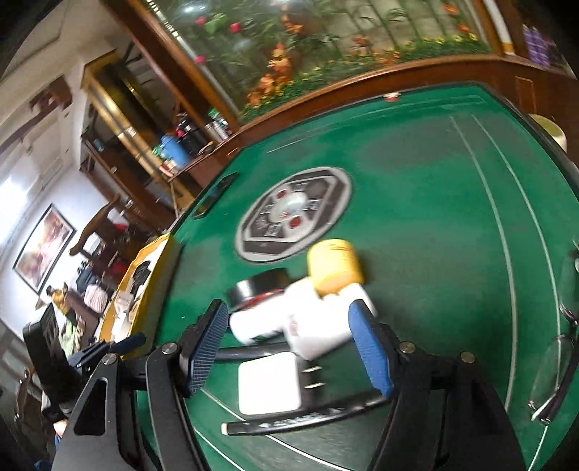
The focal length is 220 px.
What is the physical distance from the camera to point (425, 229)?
176 mm

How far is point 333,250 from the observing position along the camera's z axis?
0.554ft

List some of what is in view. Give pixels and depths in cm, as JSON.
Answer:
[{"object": "green table", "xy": [434, 203], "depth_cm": 18.6}, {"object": "white bottle", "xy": [290, 319], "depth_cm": 15.9}]

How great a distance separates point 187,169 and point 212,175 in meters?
0.266

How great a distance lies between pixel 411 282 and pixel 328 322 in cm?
7.5

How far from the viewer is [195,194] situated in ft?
7.203

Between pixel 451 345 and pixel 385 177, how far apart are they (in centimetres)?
20.8

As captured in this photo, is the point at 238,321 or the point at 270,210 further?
the point at 270,210

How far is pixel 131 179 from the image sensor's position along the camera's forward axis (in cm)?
302.1

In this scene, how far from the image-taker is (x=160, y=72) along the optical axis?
1102 mm

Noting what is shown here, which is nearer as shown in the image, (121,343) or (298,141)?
(121,343)

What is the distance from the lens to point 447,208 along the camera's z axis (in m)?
0.174

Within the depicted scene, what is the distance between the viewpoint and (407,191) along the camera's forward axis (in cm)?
21.6

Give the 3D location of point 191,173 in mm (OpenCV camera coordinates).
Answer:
(-850, -613, 1747)

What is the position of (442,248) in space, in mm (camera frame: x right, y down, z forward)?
(129, 4, 155)

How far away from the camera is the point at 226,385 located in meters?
0.176

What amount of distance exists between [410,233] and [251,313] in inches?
6.23

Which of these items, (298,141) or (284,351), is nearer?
(284,351)
